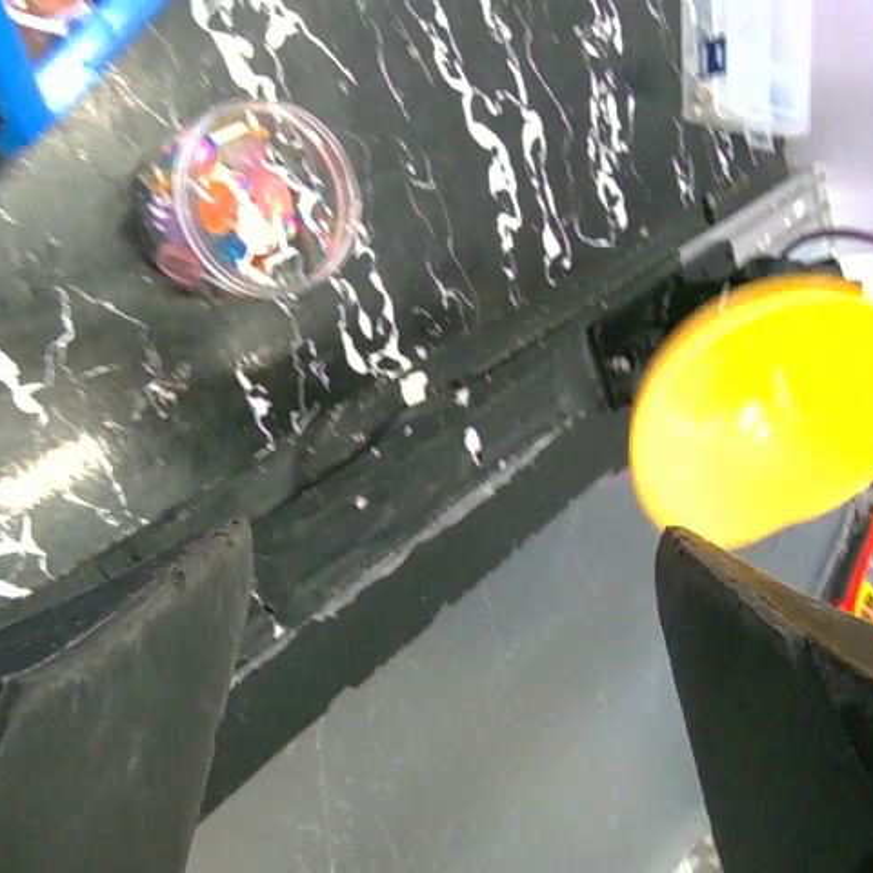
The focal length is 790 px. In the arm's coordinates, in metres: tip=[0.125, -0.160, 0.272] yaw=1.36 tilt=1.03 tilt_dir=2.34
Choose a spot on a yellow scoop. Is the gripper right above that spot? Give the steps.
Yellow scoop: at (784, 395)
Where the gripper would land: (49, 445)
Gap right in the image ~ 0.101 m
Gap up in the image ~ 0.025 m
Image right, in the arm's axes = (cos(yaw), sin(yaw)) = (cos(1.36), sin(1.36)) = (0.209, 0.978)
Image up, in the arm's axes = (-sin(yaw), cos(yaw)) = (-0.978, 0.209)
Move = gap right * image right + gap up * image up = 0.101 * (0.209, 0.978) + 0.025 * (-0.978, 0.209) = (-0.003, 0.104) m
New position = tip + move = (0.125, -0.160) + (-0.003, 0.104) = (0.122, -0.056) m
Distance to move = sqrt((-0.003)**2 + 0.104**2) = 0.104 m
Lined up (within 0.02 m)? 0.104 >= 0.02, so no
